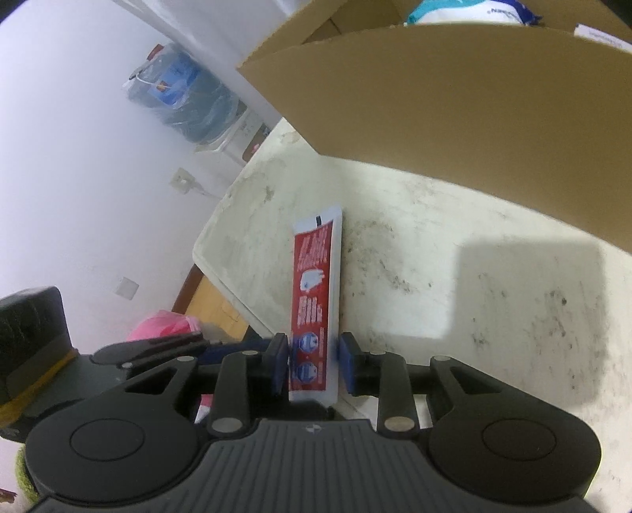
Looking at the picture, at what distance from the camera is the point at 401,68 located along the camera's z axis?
107 mm

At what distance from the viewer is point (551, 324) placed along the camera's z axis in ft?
0.339

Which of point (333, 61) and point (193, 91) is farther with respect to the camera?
point (193, 91)

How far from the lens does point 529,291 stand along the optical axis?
11.7 centimetres

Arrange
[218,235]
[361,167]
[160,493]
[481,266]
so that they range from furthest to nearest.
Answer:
[218,235], [361,167], [481,266], [160,493]

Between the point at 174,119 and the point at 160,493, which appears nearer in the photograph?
the point at 160,493

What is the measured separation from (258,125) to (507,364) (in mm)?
1050

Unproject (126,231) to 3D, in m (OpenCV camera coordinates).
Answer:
(-0.738, -0.136, 0.978)

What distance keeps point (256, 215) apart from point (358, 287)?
0.442 feet

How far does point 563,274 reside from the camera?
0.354ft

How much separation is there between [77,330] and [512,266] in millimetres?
1399

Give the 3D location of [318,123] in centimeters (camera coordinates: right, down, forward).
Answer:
(0.5, -10.8, 20.3)

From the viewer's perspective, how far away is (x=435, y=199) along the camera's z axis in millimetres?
170

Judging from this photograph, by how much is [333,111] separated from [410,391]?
175mm

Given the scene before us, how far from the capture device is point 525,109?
0.267ft

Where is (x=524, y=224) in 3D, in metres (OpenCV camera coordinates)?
(0.118, -0.023, 0.130)

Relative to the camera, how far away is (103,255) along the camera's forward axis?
3.085 feet

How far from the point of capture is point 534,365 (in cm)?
10.1

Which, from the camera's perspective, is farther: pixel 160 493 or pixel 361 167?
pixel 361 167

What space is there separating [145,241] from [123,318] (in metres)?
0.367

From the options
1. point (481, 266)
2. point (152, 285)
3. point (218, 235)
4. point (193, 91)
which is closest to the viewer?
point (481, 266)

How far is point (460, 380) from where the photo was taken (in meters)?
0.074

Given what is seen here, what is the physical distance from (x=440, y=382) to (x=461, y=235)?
0.107 metres
